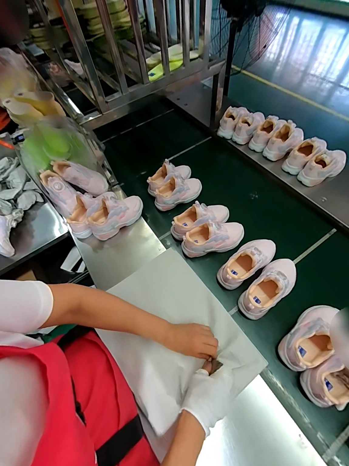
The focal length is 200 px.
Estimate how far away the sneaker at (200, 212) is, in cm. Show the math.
Opposite edges: (170, 232), (227, 208)
Physical size across the view ≈ 20.2 cm
Size in pixels = √((227 − 170)² + (232 − 208)²) = 62 px
Distance = focal length × physical size ÷ size in pixels = 200 × 20.2 ÷ 62 = 65.2 cm
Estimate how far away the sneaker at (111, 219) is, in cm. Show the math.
Opposite edges: (87, 215), (141, 215)
Physical size across the view ≈ 17.7 cm
Size in pixels = 141 − 87 = 54 px
Distance = focal length × physical size ÷ size in pixels = 200 × 17.7 ÷ 54 = 65.6 cm
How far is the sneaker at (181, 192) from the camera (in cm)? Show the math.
Opposite edges: (154, 202), (201, 183)
Physical size across the view ≈ 18.4 cm
Size in pixels = √((201 − 154)² + (202 − 183)²) = 51 px
Distance = focal length × physical size ÷ size in pixels = 200 × 18.4 ÷ 51 = 72.2 cm
